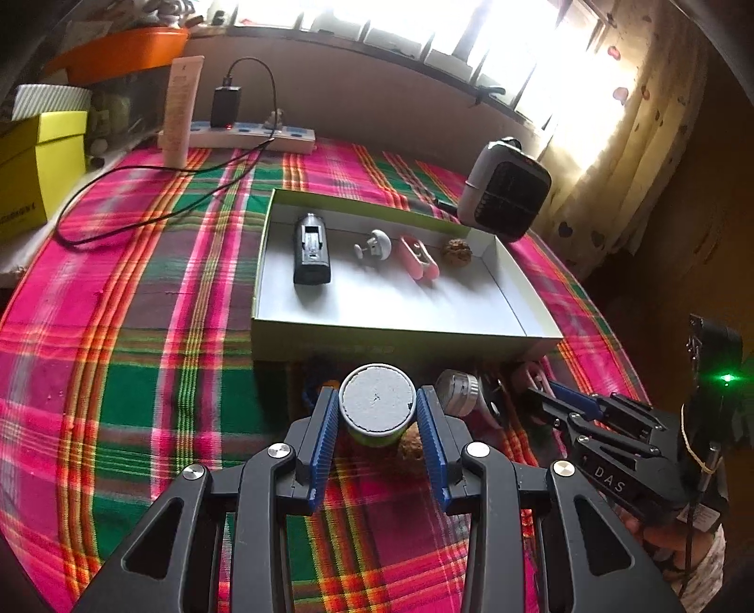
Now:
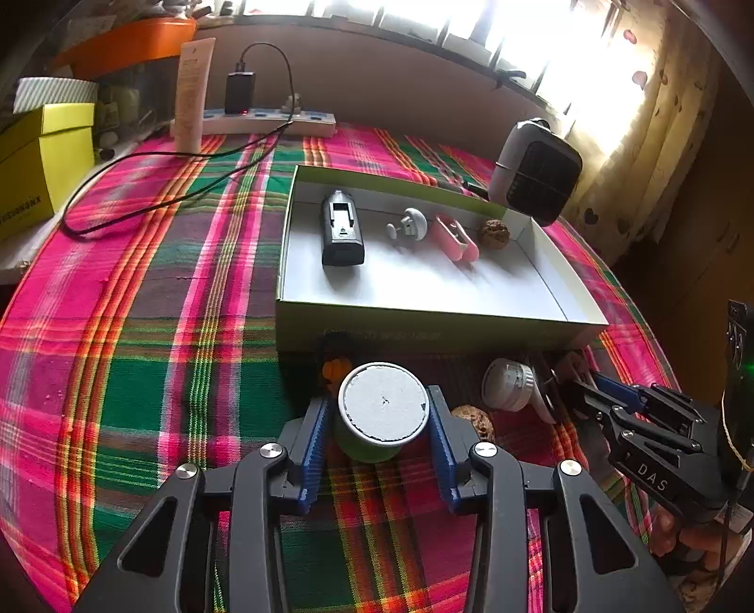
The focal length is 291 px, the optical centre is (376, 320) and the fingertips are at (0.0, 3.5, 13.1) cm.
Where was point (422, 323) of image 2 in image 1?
[382, 338]
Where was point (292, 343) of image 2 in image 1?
[266, 354]
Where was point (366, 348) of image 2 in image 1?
[329, 359]
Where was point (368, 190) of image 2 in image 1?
[339, 212]
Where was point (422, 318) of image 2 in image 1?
[382, 335]
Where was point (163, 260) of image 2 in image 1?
[153, 276]
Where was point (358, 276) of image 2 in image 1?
[326, 294]
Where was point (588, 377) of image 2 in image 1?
[546, 386]
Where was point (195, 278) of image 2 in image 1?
[181, 294]
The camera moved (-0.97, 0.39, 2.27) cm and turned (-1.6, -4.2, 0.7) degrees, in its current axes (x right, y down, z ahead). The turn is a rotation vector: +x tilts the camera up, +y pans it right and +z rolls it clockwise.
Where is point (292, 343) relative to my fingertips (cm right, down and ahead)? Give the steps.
In image 1: (266, 354)
Lens distortion: small
Corrected for the turn = (266, 354) rotated by (1.6, 4.2, -0.7) degrees = (290, 346)
Parallax in y = 346 - 343 = 3 px, too small to triangulate
Estimated depth ≈ 13.1 cm
Right of the camera = (x - centre x) · depth / focal length = (292 - 376) · 13.1 / 291 = -3.8 cm
Down from the camera = (y - centre y) · depth / focal length = (343 - 320) · 13.1 / 291 = 1.0 cm
Offset = (right, down, depth) - fingertips = (-3.8, 1.0, 13.1) - (0.0, 3.5, 13.1) = (-3.8, -2.5, 0.0) cm
Is that point where the fingertips would close? no
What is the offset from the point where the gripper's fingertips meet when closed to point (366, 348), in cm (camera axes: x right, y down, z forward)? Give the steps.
In image 1: (329, 359)
Lens distortion: small
Corrected for the turn = (329, 359) rotated by (1.6, 4.2, -0.7) degrees = (351, 351)
Parallax in x = 351 - 366 = -15 px
Pixels from centre = 351 - 376 = -25 px
Depth = (focal length · move right - pixels from centre · move ahead) / parallax = (291 · (-0.97) - (-25) · 2.27) / (-15) = (-282.27 - (-56.75)) / (-15) = -225.52 / (-15) = 15.0 cm
Right of the camera = (x - centre x) · depth / focal length = (366 - 376) · 15.0 / 291 = -0.5 cm
Down from the camera = (y - centre y) · depth / focal length = (348 - 320) · 15.0 / 291 = 1.4 cm
Offset = (right, down, depth) - fingertips = (-0.5, 1.4, 15.0) - (0.0, 3.5, 13.1) = (-0.5, -2.1, 1.9) cm
Is that point where the fingertips would close? no
